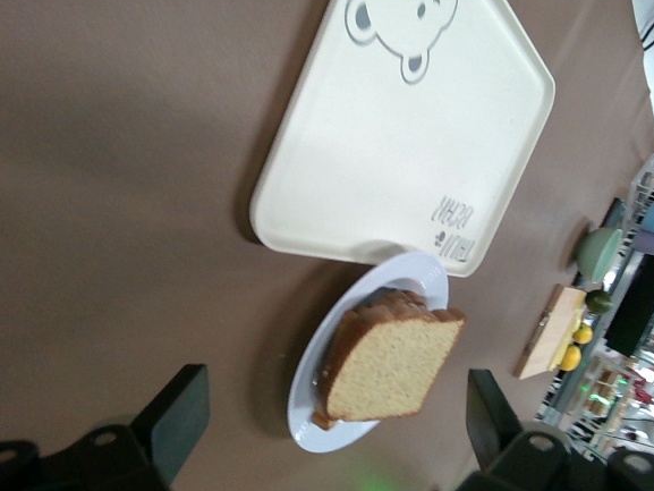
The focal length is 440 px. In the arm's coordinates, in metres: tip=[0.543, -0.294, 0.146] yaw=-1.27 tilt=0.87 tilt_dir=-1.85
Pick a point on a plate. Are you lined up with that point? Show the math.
Plate: at (416, 271)
Spot straight below the gripper: (165, 241)
Gap right in the image ≈ 0.212 m
Gap up in the image ≈ -0.120 m
Image right, in the arm's axes = (cos(yaw), sin(yaw)) = (cos(-1.27), sin(-1.27)) = (0.296, -0.955)
Image up, in the arm's axes = (-sin(yaw), cos(yaw)) = (0.955, 0.296)
Move = gap right × image right + gap up × image up = 0.212 × (0.296, -0.955) + (-0.120) × (0.955, 0.296) = (-0.052, -0.238) m
Target = tip + move = (0.543, -0.294) + (-0.052, -0.238) = (0.491, -0.532) m
Length of the move = √((-0.052)² + (-0.238)²) = 0.244 m
Lined up (within 0.02 m)? 0.244 ≥ 0.02, so no
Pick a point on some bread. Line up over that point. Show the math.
Bread: at (391, 345)
Spot straight below the gripper: (165, 241)
Gap right in the image ≈ 0.133 m
Gap up in the image ≈ -0.135 m
Image right, in the arm's axes = (cos(yaw), sin(yaw)) = (cos(-1.27), sin(-1.27)) = (0.296, -0.955)
Image up, in the arm's axes = (-sin(yaw), cos(yaw)) = (0.955, 0.296)
Move = gap right × image right + gap up × image up = 0.133 × (0.296, -0.955) + (-0.135) × (0.955, 0.296) = (-0.090, -0.167) m
Target = tip + move = (0.543, -0.294) + (-0.090, -0.167) = (0.453, -0.461) m
Length of the move = √((-0.090)² + (-0.167)²) = 0.190 m
Lined up before the move (within 0.02 m)? 0.190 ≥ 0.02, so no
